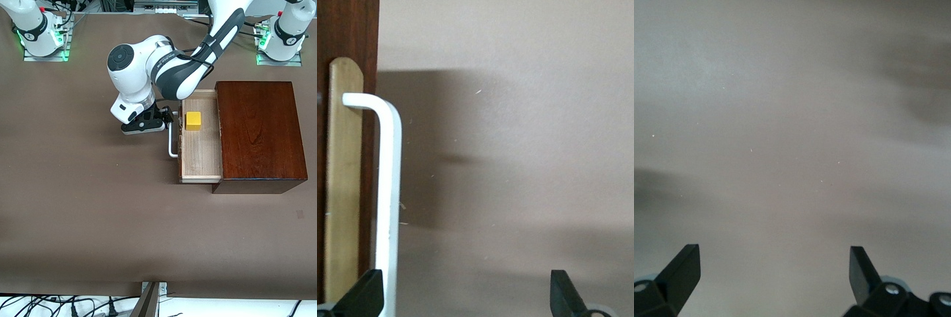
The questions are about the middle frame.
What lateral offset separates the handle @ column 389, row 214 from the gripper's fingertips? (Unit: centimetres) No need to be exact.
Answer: Roughly 4 centimetres left.
